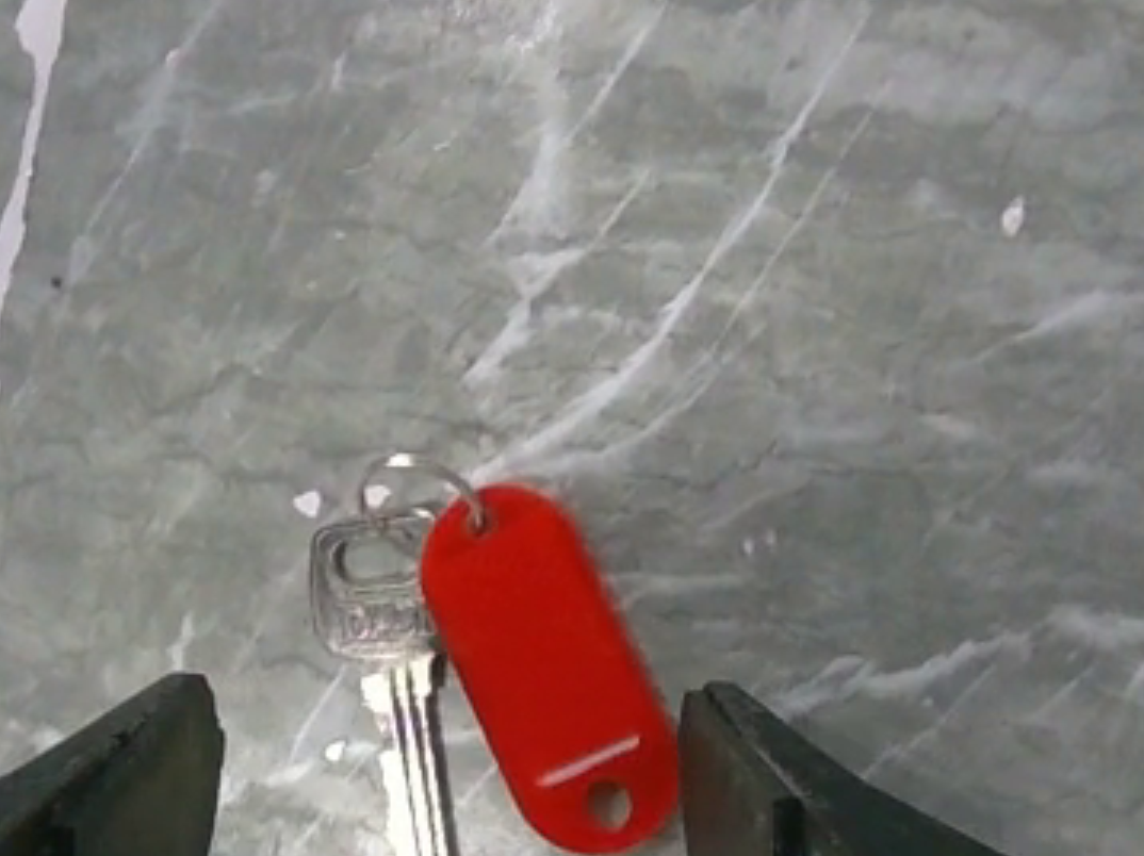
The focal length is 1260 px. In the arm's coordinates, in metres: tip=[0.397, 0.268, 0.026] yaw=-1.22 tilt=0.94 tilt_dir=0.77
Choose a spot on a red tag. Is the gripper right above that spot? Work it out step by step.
Red tag: at (506, 649)
Spot straight below the gripper: (498, 683)
Error right in the picture ≈ 0.002 m
Error up in the picture ≈ 0.005 m
Picture right, in the arm's axes = (cos(yaw), sin(yaw)) = (cos(-1.22), sin(-1.22)) = (0.344, -0.939)
Picture up, in the arm's axes = (-sin(yaw), cos(yaw)) = (0.939, 0.344)
Move = error right × picture right + error up × picture up = 0.002 × (0.344, -0.939) + 0.005 × (0.939, 0.344) = (0.005, 0.000) m
New position = tip + move = (0.397, 0.268) + (0.005, 0.000) = (0.402, 0.268) m
Distance to move = √(0.005² + 0.000²) = 0.005 m
Lined up (within 0.02 m)? 0.005 < 0.02, so yes
